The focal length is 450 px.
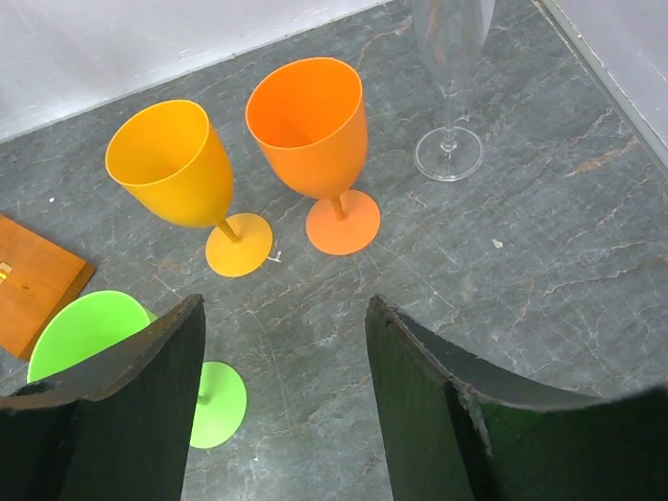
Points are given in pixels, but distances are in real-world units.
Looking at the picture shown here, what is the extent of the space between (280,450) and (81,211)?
38.4 centimetres

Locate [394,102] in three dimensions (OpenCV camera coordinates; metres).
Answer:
(0.066, -0.165, 0.513)

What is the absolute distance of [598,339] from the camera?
1.190ft

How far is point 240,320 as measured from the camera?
42.5cm

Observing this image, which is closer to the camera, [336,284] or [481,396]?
[481,396]

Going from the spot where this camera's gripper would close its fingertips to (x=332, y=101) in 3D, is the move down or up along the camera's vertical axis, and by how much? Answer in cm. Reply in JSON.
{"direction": "up", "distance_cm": 13.1}

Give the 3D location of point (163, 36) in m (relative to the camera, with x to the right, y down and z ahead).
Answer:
(-0.234, -0.294, 0.595)

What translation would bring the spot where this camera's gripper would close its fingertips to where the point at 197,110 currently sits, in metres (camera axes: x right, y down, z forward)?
(-0.087, -0.124, 0.185)

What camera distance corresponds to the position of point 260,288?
0.438 metres

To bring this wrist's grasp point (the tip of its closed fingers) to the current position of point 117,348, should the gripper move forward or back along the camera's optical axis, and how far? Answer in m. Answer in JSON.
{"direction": "back", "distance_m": 0.055}

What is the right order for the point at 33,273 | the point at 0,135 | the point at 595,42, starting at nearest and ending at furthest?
1. the point at 33,273
2. the point at 595,42
3. the point at 0,135

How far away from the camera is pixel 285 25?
24.20 inches

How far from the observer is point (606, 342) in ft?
1.183

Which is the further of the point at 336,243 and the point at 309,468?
the point at 336,243

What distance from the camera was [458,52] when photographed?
344mm

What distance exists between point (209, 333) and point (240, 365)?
0.048m

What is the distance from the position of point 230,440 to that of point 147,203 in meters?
0.210

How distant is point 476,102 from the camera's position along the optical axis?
1.607 ft

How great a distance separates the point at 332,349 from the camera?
0.397m

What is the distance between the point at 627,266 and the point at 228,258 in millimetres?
352

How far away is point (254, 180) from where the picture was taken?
0.501m

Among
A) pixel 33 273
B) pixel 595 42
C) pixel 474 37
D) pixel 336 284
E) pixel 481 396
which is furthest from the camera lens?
pixel 595 42

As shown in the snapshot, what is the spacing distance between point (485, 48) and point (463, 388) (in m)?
0.534

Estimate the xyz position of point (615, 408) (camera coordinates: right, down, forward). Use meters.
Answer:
(0.025, 0.014, 0.043)

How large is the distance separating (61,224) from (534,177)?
536mm

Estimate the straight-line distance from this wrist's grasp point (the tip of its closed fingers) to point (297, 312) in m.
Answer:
0.274
